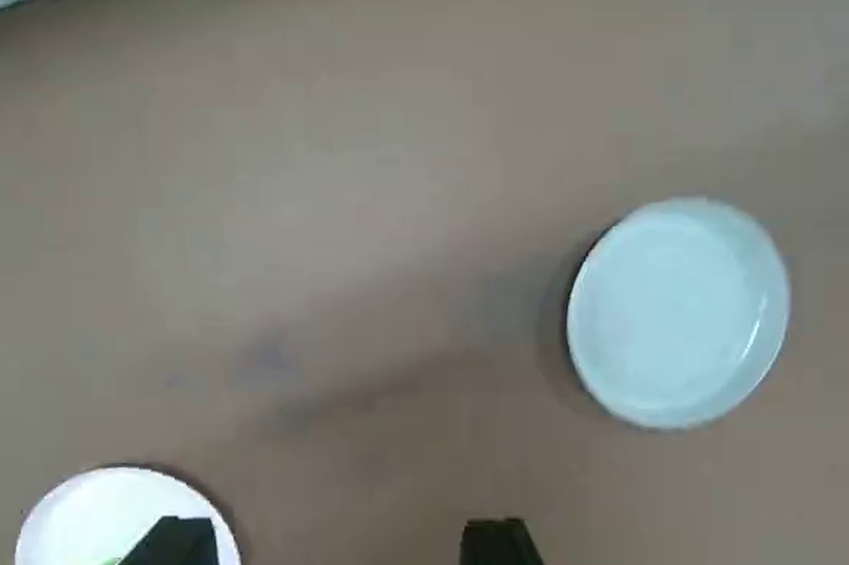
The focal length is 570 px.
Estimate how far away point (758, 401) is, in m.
0.492
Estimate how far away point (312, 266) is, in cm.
46.0
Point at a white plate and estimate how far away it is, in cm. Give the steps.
Pixel: (679, 299)
Endpoints: (678, 200), (678, 426)
Size in the image = 426 − 200 = 226 px
Actual size ≈ 18.7 cm
Distance from the camera = focal length × actual size / size in the image = 570 × 18.7 / 226 = 47.2 cm
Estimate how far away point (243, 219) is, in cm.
45.2
